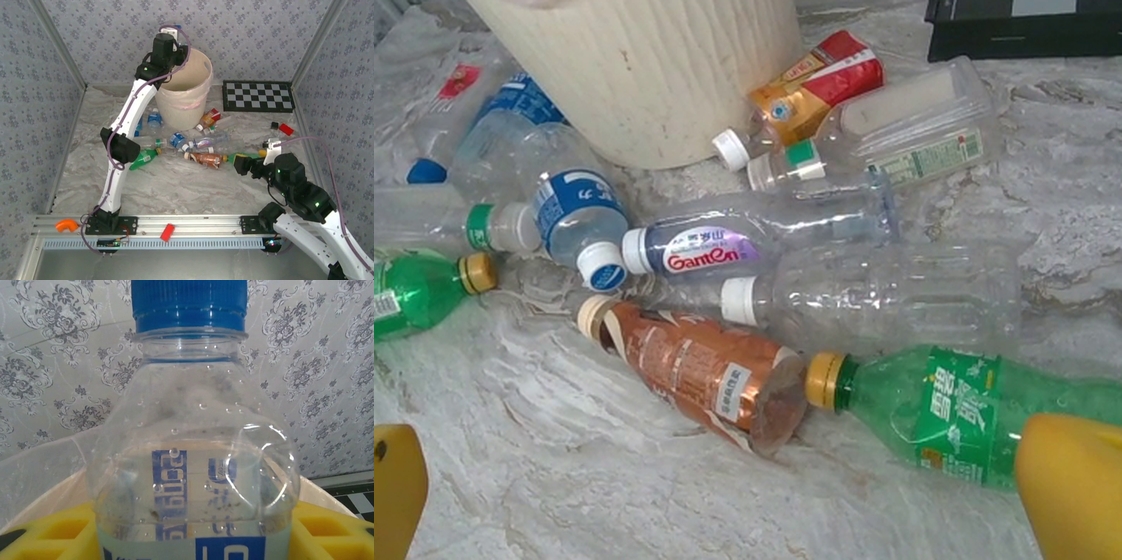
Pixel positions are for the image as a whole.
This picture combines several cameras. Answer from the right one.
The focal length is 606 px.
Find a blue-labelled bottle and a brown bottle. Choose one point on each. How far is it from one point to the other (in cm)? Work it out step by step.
Blue-labelled bottle: at (575, 213), depth ≈ 42.3 cm
Brown bottle: at (704, 375), depth ≈ 31.8 cm
Offset across the image ≈ 12.6 cm
Depth offset = 42.3 - 31.8 = 10.5 cm
Total distance = sqrt(offset across the image^2 + depth offset^2) = sqrt(12.6^2 + 10.5^2) = 16.4 cm
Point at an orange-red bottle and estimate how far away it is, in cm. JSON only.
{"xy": [814, 82], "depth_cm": 42.8}
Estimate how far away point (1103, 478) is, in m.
0.074
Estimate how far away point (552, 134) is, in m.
0.492
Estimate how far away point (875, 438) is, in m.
0.331
